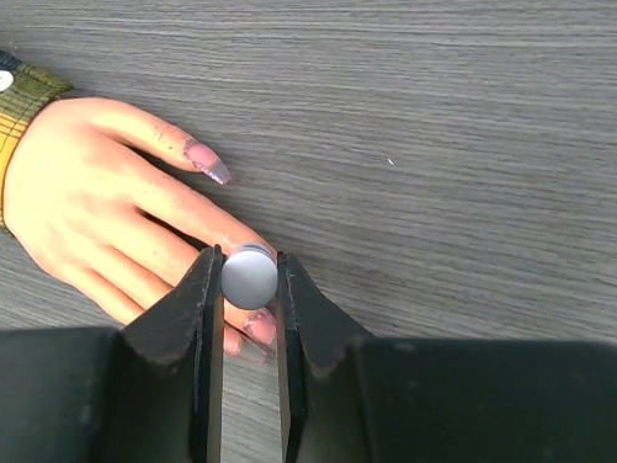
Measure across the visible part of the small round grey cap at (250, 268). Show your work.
True span ≈ 1.7 cm
Edges: (250, 244), (250, 309)
Span in the image = 309 - 244 = 65 px
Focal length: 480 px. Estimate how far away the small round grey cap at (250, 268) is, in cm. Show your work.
Distance = focal length * true span / span in the image = 480 * 1.7 / 65 = 12.6 cm
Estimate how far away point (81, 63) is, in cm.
26.6
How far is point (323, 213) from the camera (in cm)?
19.6
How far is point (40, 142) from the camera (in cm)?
21.4
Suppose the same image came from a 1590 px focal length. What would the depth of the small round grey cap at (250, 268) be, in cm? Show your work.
Distance = focal length * true span / span in the image = 1590 * 1.7 / 65 = 41.6 cm
